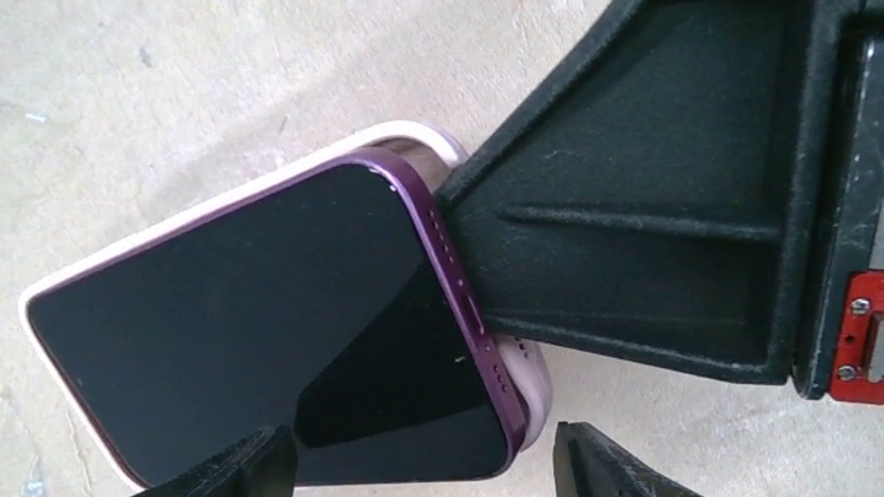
Q: Measure the sideways offset of the purple phone near (x=276, y=312) from the jaws. Measure in mm. Positive means left.
A: +30
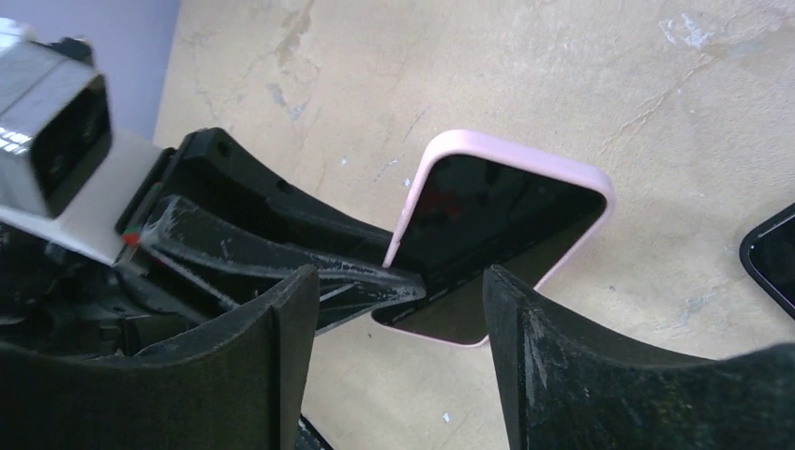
Q: Measure the sideways offset of the pink case near (x=457, y=141) from the jaws. Measure in mm. Count left as positive.
A: -19
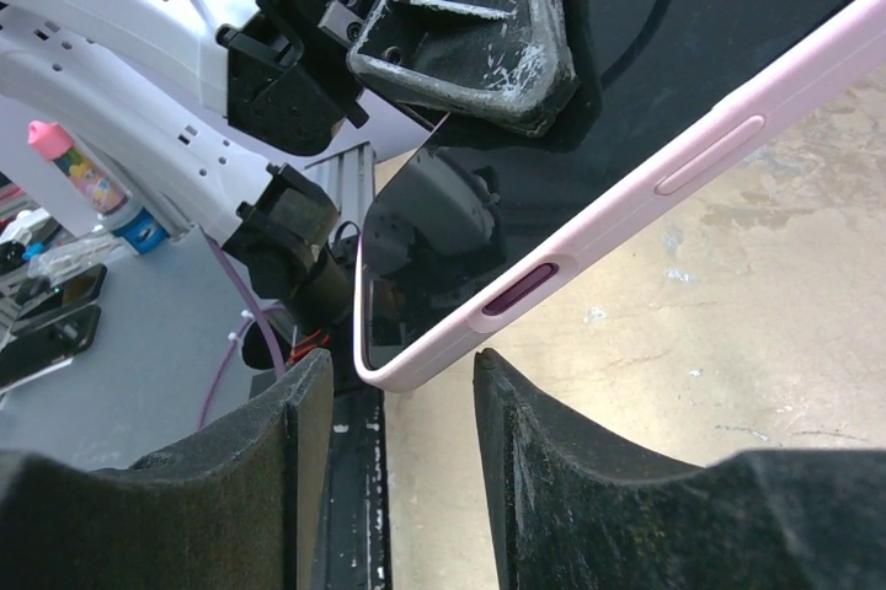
Q: Measure the sideways offset of the pink case near (x=871, y=30) from the jaws. Measure in mm. Positive means left.
A: -65
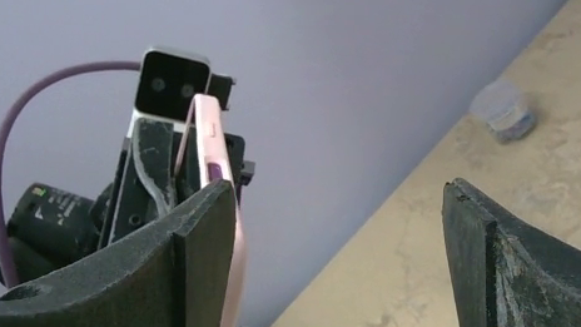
Q: Measure the sideways offset of the phone near (x=214, y=162) from the jaws. Measure in mm. Positive means left.
A: +47
